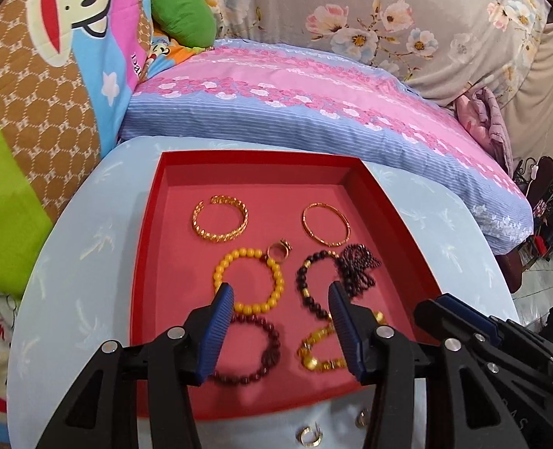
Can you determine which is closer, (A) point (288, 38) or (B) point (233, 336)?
(B) point (233, 336)

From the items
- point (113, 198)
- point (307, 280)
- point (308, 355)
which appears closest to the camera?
point (308, 355)

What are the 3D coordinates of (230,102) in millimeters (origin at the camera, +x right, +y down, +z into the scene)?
(-79, -210, 367)

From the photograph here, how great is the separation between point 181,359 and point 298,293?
147 millimetres

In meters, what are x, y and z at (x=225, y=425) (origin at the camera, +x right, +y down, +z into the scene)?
(-0.037, 0.145, 0.122)

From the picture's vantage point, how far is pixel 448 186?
1.429ft

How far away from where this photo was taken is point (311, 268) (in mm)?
225

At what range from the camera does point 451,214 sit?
336mm

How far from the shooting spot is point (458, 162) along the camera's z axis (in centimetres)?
44.5

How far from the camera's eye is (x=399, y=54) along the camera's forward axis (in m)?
0.82

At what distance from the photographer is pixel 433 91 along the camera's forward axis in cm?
87.7

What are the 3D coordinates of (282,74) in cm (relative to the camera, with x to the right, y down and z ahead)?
(1.4, -40.0, 54.5)

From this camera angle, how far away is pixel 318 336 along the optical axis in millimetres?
174

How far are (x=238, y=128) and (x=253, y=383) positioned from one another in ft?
1.22

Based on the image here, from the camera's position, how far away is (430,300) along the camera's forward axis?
11.8 cm

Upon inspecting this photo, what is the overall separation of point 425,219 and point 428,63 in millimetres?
1082

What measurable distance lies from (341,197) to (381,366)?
0.26m

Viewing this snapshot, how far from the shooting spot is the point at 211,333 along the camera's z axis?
8.3cm

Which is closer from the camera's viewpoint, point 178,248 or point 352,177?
point 178,248

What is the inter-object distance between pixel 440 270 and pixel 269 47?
1024 millimetres

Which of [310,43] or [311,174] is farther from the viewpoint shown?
[310,43]

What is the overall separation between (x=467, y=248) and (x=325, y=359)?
301 millimetres

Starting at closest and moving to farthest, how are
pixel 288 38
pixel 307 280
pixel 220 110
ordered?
pixel 307 280 → pixel 220 110 → pixel 288 38
